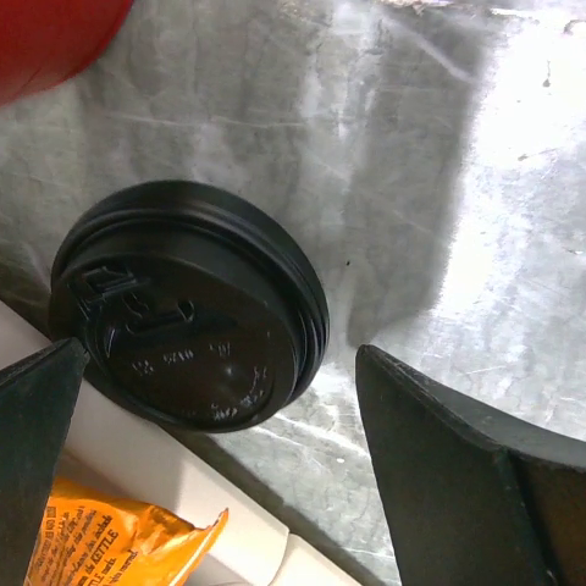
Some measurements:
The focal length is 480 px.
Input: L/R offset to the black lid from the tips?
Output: left 0.007 m
